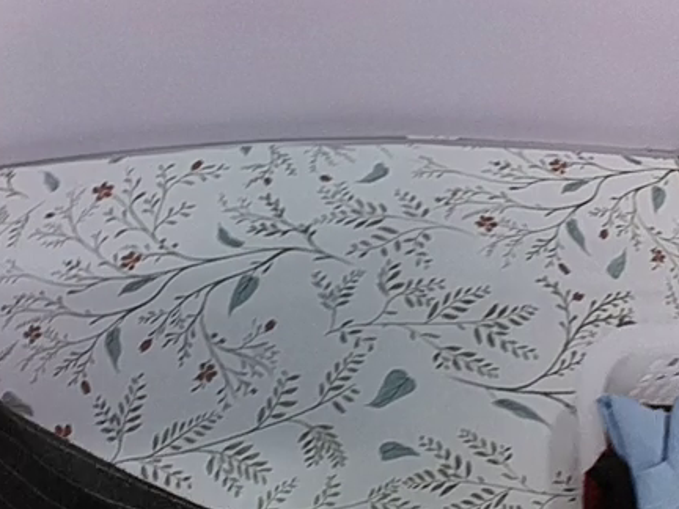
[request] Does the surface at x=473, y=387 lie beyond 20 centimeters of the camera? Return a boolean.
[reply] true
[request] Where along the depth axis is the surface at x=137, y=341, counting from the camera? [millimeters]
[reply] 336
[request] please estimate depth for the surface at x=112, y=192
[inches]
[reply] 15.8
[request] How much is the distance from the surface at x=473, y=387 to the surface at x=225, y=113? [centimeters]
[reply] 27.8
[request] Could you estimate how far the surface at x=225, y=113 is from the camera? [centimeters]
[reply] 41.3
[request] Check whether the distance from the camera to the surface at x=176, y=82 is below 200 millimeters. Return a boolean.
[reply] false
